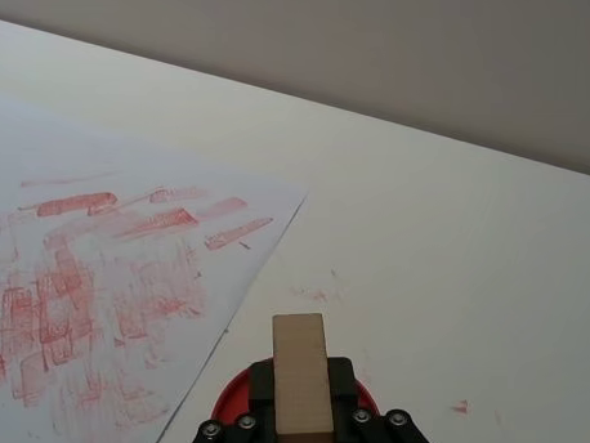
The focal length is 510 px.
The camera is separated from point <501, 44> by 13.7 in.
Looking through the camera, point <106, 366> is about 8.2 in away.
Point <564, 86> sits 13.7 in from the camera.
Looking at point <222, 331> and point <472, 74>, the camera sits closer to point <222, 331>.
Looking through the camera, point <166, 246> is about 10.3 in away.
